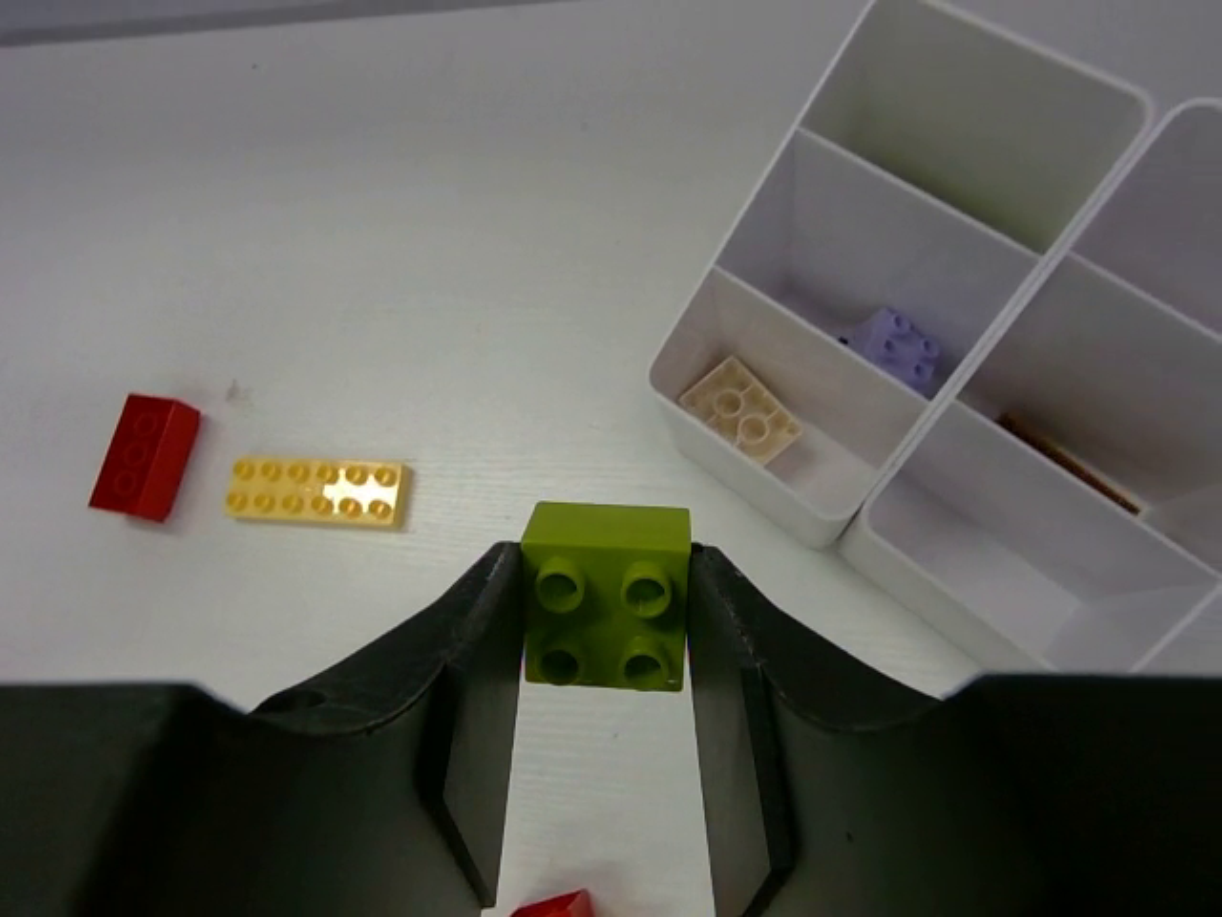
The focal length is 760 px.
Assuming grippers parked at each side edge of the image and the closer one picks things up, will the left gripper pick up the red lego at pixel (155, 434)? Yes
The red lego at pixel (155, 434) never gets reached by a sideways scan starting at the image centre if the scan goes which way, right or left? Right
